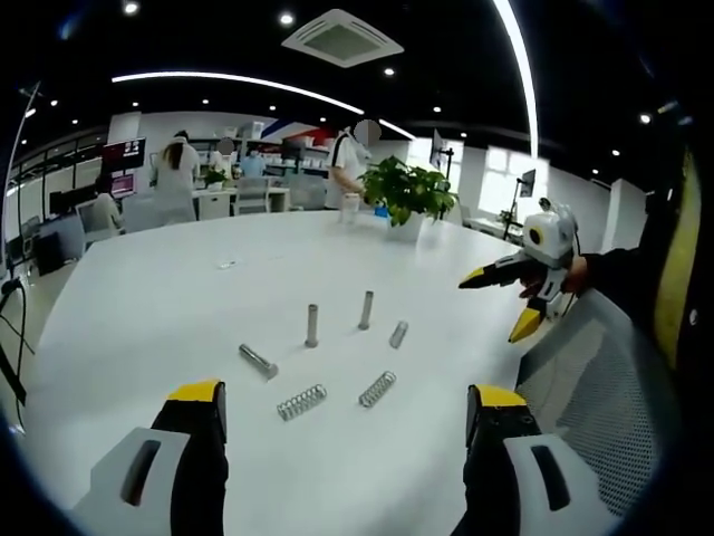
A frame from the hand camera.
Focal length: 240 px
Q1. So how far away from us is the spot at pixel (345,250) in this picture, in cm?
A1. 70.6

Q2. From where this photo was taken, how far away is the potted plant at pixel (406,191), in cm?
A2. 81.3

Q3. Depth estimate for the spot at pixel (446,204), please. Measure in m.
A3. 0.862

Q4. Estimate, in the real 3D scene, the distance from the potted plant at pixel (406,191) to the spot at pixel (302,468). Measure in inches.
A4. 33.7

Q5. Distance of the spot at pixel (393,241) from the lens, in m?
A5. 0.896

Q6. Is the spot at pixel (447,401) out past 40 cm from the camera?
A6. No.

